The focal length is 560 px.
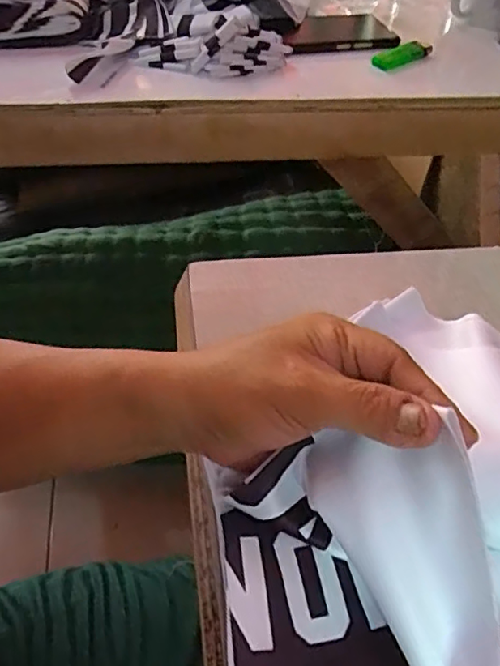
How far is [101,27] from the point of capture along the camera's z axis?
55.7 centimetres

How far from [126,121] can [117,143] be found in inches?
1.10

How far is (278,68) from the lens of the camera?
553 millimetres

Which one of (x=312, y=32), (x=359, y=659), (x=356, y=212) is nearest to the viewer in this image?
(x=359, y=659)

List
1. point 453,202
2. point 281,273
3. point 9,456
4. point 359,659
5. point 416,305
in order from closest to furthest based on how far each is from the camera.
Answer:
point 359,659
point 9,456
point 416,305
point 281,273
point 453,202

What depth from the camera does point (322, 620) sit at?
281mm

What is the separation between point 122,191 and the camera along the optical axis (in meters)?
1.260

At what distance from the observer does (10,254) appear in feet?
3.442

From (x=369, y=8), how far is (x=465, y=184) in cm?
56.0

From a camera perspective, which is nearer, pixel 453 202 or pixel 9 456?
pixel 9 456

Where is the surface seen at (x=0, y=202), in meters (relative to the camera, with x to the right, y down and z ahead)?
(-0.652, -0.340, 1.387)

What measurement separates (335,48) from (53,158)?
0.331 m

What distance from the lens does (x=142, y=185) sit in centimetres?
124.8

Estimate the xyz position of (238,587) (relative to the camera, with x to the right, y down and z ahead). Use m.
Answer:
(-0.006, 0.115, 0.279)

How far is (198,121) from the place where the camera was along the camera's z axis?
1.697 ft

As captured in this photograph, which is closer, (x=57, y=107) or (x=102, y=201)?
(x=57, y=107)

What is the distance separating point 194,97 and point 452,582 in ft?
1.470

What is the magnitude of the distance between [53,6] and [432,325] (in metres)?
0.479

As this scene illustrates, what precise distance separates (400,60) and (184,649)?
0.588 metres

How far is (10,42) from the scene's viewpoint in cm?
53.5

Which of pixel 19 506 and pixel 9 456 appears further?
pixel 19 506

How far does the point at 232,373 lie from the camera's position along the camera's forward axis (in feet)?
0.888

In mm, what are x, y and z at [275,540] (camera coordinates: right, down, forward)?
(11, 99, 296)
